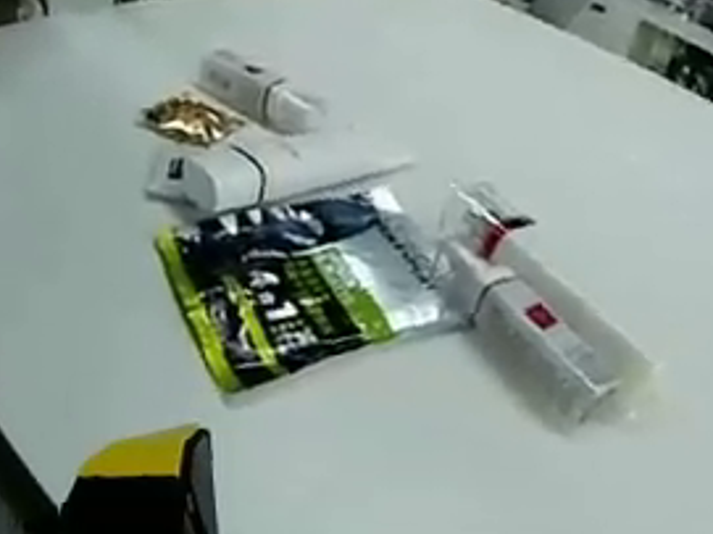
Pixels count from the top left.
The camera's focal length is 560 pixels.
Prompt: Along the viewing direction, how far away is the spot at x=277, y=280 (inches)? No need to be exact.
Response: 12 inches

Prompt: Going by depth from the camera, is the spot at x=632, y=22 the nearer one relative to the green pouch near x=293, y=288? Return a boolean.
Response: False

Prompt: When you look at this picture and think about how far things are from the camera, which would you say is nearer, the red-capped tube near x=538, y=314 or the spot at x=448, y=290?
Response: The red-capped tube near x=538, y=314

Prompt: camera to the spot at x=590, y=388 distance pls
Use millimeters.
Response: 244 millimeters

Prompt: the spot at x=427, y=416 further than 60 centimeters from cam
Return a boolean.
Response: False

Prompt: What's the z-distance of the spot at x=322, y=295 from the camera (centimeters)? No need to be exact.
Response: 29 centimeters

